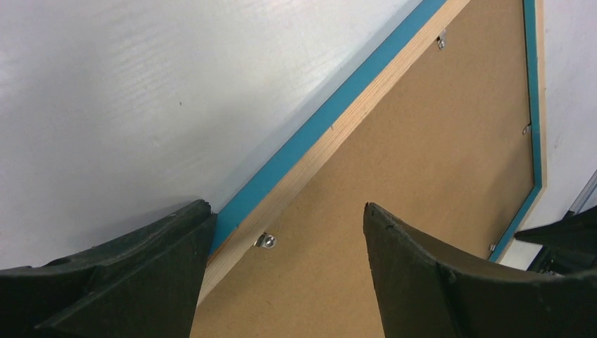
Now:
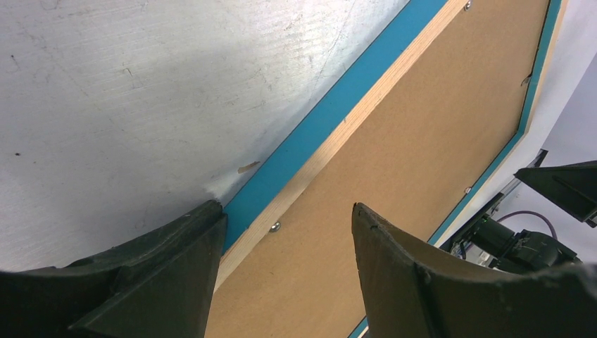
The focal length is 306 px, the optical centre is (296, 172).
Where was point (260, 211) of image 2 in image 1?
moved
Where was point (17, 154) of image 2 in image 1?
out of view
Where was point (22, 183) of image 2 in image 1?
out of view
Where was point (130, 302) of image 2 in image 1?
on the gripper
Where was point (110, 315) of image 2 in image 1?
on the gripper
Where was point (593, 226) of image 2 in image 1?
out of view
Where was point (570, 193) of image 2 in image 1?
out of view
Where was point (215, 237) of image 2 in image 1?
on the gripper
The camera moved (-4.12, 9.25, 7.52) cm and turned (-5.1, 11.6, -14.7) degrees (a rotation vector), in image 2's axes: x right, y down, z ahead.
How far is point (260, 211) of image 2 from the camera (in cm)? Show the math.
Match in image 1: it moved, so can't triangulate
Depth ≈ 14.7 cm
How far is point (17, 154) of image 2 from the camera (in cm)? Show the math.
Match in image 1: out of view, so can't triangulate
Depth ≈ 9.1 cm
